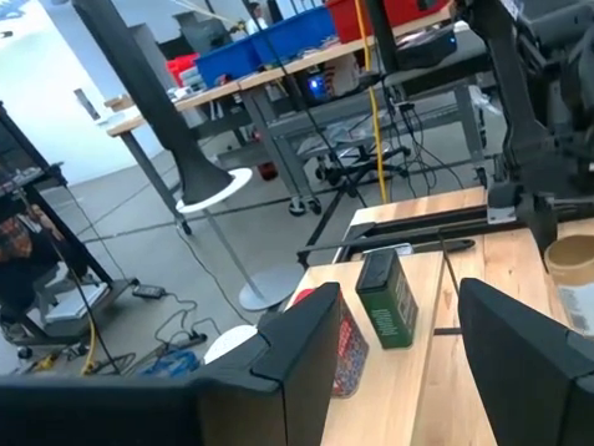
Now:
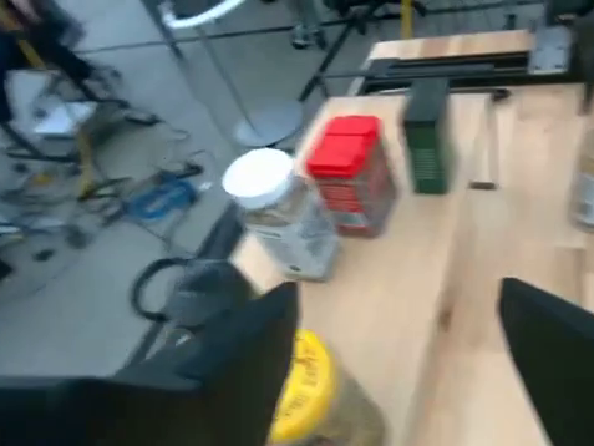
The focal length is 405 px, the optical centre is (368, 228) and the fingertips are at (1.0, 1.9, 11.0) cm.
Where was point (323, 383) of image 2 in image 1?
out of view
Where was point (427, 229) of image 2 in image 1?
[397, 380]
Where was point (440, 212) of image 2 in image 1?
[406, 362]
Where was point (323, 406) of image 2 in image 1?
out of view
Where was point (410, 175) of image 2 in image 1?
[373, 332]
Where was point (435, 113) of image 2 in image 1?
[384, 279]
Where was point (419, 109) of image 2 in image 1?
[369, 277]
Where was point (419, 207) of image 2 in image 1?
[385, 361]
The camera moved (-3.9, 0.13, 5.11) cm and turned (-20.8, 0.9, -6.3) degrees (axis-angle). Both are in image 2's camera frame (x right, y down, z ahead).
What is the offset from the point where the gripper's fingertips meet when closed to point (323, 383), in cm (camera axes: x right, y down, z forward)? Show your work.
Same point in image 1: out of view, so can't triangulate
Estimated depth ~ 16.8 cm
Right of the camera = (x - centre x) * depth / focal length = (323 - 368) * 16.8 / 405 = -1.9 cm
Down from the camera = (y - centre y) * depth / focal length = (383 - 228) * 16.8 / 405 = 6.4 cm
From the fingertips = (right, down, depth) - fingertips = (-1.9, 6.4, 16.8) - (1.0, 1.9, 11.0) = (-2.9, 4.5, 5.8) cm
Between the fingers? no
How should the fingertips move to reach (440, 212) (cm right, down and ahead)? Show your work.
Same point in image 1: (406, 362)
Lens distortion: small
Without the rotation = (406, 362) rotated by (20.8, -0.9, 6.3) degrees = (391, 213)
Shift in x = 391 - 440 = -49 px
Pixels from centre = 391 - 368 = 23 px
Depth = (focal length * move right - pixels from centre * move ahead) / shift = (405 * (-3.9) - 23 * 5.11) / (-49) = (-1579.5 - 117.53) / (-49) = -1697.03 / (-49) = 34.6 cm
Right of the camera = (x - centre x) * depth / focal length = (440 - 368) * 34.6 / 405 = 6.2 cm
Down from the camera = (y - centre y) * depth / focal length = (212 - 228) * 34.6 / 405 = -1.4 cm
From the fingertips = (right, down, depth) - fingertips = (6.2, -1.4, 34.6) - (1.0, 1.9, 11.0) = (5.2, -3.3, 23.6) cm
Between the fingers? no
